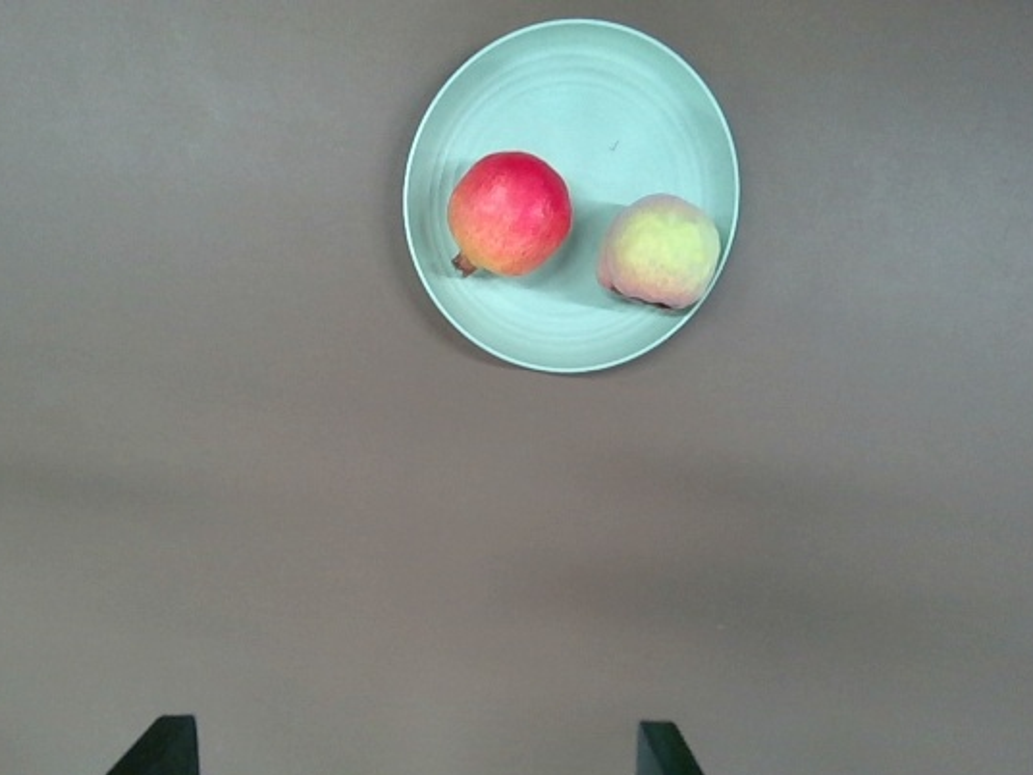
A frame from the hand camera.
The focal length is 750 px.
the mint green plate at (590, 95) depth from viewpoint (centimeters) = 50
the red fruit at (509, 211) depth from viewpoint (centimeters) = 45
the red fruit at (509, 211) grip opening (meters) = 0.08
